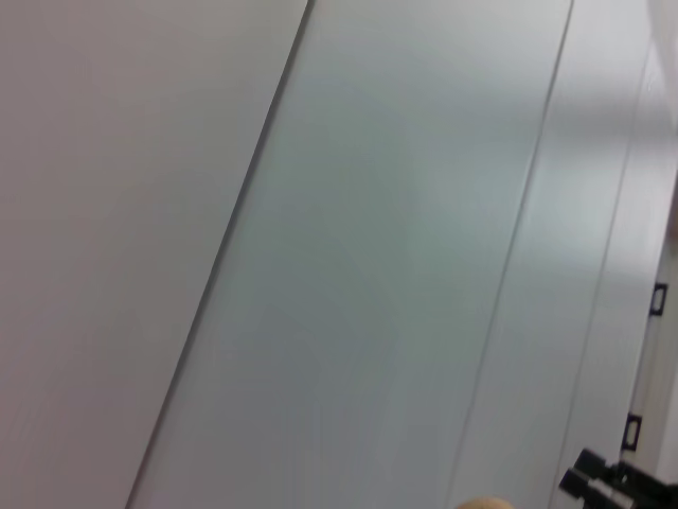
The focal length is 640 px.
For this photo, is point (186, 407) or point (331, 261) closer to the camera? Tell me briefly.
Between point (186, 407) and point (331, 261), the lens is nearest to point (186, 407).
For this image, determine the depth of point (613, 293). Tell me briefly.
Seen from the camera, point (613, 293) lies at a depth of 101.4cm.
distance from camera to point (322, 48)? Tell me briefly.
Looking through the camera, point (322, 48) is about 38.0cm away.
